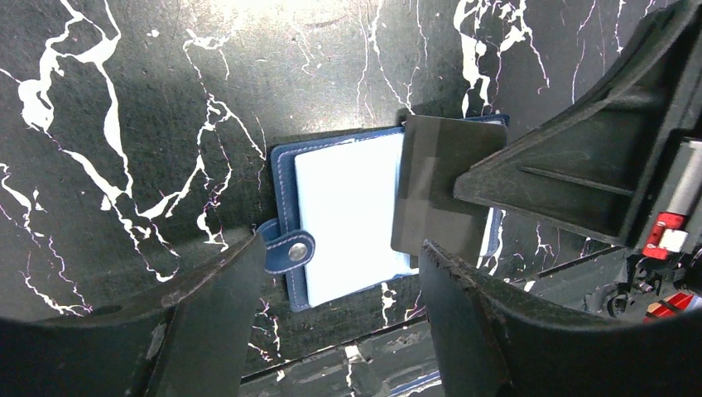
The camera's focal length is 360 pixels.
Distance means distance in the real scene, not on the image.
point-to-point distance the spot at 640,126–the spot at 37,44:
255mm
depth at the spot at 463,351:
97mm
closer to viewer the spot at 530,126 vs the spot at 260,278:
The spot at 260,278
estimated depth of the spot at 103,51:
151mm
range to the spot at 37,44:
143mm
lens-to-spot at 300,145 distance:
188mm
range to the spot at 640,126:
154mm
